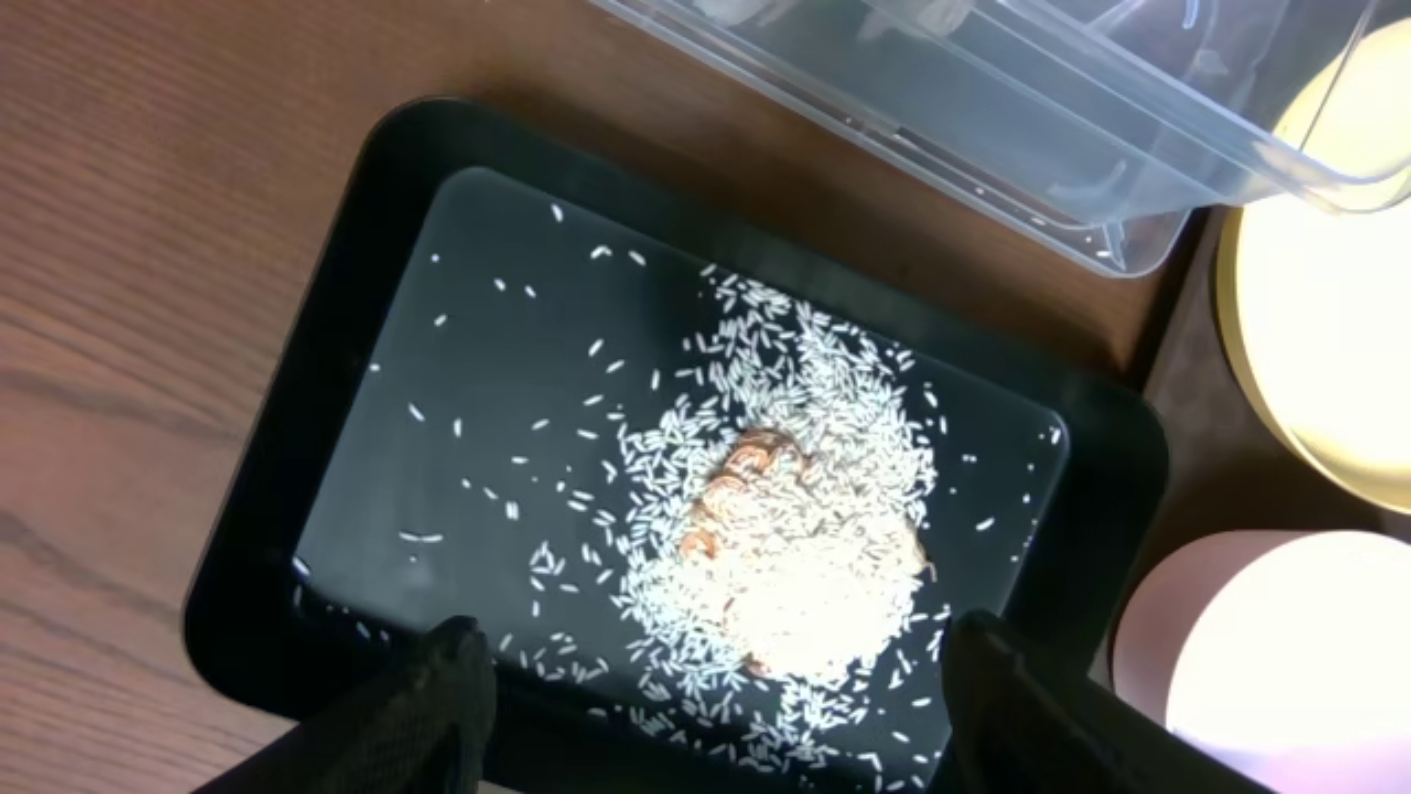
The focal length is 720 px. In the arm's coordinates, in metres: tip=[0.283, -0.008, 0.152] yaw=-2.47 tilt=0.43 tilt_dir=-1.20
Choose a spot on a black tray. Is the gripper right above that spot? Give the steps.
Black tray: at (287, 642)
Spot straight below the gripper: (646, 474)
Error right in the image ~ -0.120 m
Error up in the image ~ -0.055 m
Image right, in the arm's axes = (cos(yaw), sin(yaw)) = (cos(-2.47), sin(-2.47)) = (-0.783, -0.622)
Image up, in the arm's axes = (-sin(yaw), cos(yaw)) = (0.622, -0.783)
Move = error right * image right + error up * image up = -0.120 * (-0.783, -0.622) + (-0.055) * (0.622, -0.783) = (0.060, 0.118) m
Goal = tip + move = (0.283, -0.008) + (0.060, 0.118) = (0.343, 0.110) m
Length of the move = sqrt(0.060**2 + 0.118**2) = 0.132 m
Lined up (within 0.02 m)? 0.132 >= 0.02, so no
